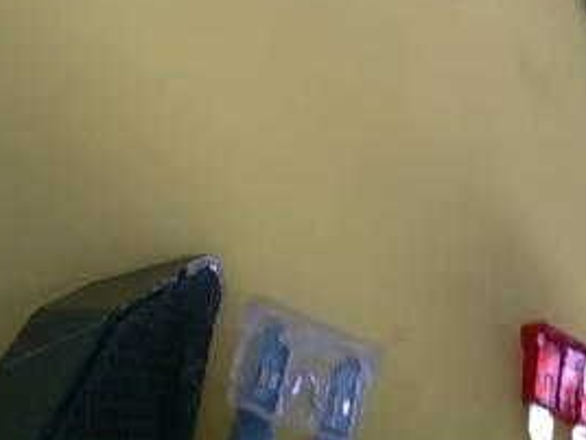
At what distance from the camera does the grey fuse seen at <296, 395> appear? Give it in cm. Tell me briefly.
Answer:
The grey fuse seen at <296, 395> sits about 10.3 centimeters away.
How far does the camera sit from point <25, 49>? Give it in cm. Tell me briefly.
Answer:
Its depth is about 9.9 centimeters.
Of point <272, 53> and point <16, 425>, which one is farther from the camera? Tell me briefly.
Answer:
Point <272, 53>, I'd say.
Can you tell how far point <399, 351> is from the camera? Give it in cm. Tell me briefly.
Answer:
I'd say 11.5 centimeters.
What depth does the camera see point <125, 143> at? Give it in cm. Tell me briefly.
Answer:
That's 10.2 centimeters.
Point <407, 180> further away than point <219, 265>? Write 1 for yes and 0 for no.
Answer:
1
